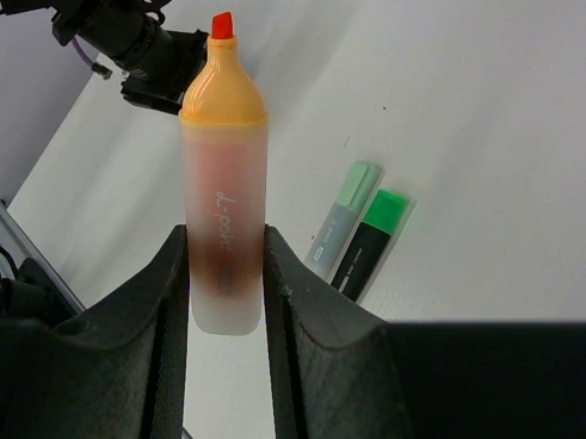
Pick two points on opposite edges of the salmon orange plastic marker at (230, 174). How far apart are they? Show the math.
Physical size: about 2.2 cm
Edges: (185, 177), (265, 172)
Size in pixels = sqrt((265 - 185)^2 + (177 - 172)^2) = 80 px
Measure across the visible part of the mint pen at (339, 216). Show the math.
Physical size: about 2.4 cm
Edges: (329, 211), (355, 224)
Size in pixels = sqrt((355 - 329)^2 + (224 - 211)^2) = 29 px
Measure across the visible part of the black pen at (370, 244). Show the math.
Physical size: about 2.7 cm
Edges: (353, 235), (384, 251)
Size in pixels = sqrt((384 - 353)^2 + (251 - 235)^2) = 35 px
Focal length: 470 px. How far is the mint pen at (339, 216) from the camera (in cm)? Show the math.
Depth = focal length * physical size / size in pixels = 470 * 2.4 / 29 = 38.9 cm
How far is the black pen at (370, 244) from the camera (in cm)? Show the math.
Depth = focal length * physical size / size in pixels = 470 * 2.7 / 35 = 36.3 cm
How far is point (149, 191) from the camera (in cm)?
58.1
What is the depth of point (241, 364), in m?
0.411
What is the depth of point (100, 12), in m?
0.413
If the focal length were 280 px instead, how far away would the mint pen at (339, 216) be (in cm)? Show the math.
Depth = focal length * physical size / size in pixels = 280 * 2.4 / 29 = 23.2 cm
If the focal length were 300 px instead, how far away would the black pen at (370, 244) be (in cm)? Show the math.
Depth = focal length * physical size / size in pixels = 300 * 2.7 / 35 = 23.1 cm
